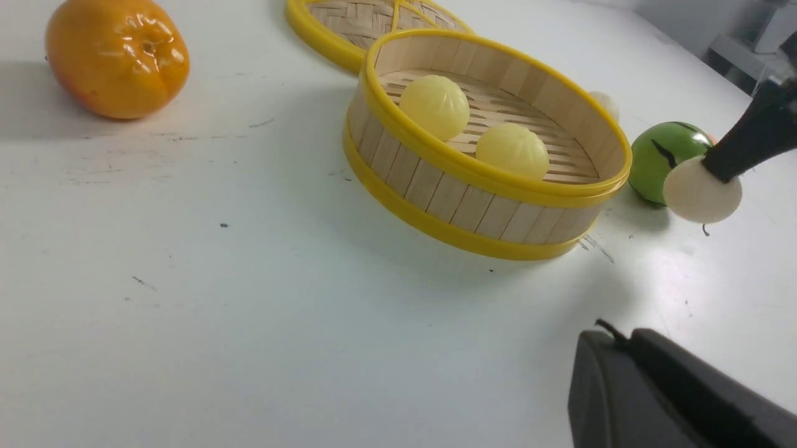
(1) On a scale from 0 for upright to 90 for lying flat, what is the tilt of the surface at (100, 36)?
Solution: about 44°
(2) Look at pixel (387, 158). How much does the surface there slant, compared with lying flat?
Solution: about 84°
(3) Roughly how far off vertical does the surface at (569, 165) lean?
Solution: about 85°
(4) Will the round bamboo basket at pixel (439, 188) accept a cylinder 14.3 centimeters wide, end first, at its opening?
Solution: yes
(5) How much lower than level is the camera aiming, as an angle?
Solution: about 37°
